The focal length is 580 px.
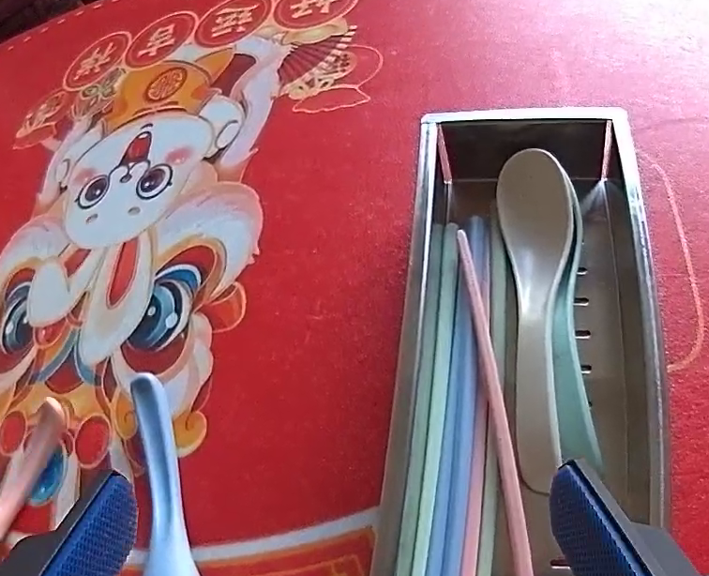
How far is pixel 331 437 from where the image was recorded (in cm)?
23.9

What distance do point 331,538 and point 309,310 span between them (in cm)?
10.7

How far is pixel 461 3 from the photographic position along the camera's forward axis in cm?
37.6

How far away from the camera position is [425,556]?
19.8 centimetres

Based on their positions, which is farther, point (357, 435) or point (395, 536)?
point (357, 435)

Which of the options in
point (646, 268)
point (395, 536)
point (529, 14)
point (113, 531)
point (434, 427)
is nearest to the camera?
point (113, 531)

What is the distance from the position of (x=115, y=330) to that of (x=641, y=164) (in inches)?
11.60

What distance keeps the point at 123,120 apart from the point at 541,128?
30.8 cm

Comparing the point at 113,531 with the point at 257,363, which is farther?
the point at 257,363

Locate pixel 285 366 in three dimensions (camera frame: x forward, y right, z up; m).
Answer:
(0.262, -0.031, -0.036)

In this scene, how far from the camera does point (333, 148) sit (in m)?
0.328

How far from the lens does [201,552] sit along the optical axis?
0.737 feet

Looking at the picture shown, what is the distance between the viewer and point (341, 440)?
9.33 inches

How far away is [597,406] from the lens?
0.215 m

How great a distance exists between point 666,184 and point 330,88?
0.690 ft

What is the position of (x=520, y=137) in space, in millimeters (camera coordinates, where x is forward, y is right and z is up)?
(259, 78, 71)

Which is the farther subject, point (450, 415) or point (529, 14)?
point (529, 14)

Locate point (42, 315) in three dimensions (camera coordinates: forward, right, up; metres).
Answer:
(0.323, -0.193, -0.015)

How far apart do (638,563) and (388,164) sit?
0.257m

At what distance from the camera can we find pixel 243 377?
0.265m

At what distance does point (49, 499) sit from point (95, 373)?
7.3 cm

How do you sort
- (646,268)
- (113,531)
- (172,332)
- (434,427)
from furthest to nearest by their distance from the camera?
(172,332) > (434,427) > (646,268) > (113,531)

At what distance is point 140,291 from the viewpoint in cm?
30.9
